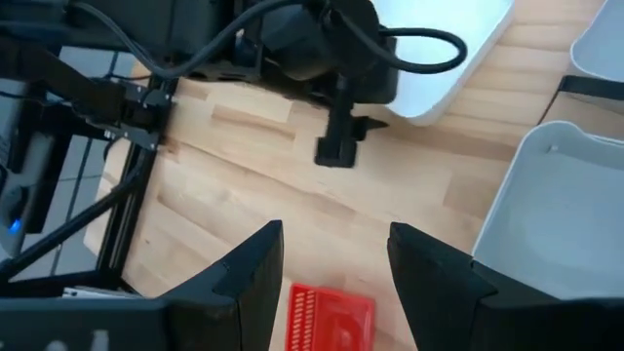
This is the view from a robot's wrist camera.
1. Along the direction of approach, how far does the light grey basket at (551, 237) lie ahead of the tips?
197 millimeters
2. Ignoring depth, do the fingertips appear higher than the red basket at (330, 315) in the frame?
yep
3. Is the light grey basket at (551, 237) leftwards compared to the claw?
nope
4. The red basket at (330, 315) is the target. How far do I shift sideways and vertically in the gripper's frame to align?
18 millimeters right; 287 millimeters down
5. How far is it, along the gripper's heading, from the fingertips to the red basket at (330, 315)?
257 millimeters
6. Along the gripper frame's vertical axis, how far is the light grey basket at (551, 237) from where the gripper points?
123 millimeters down
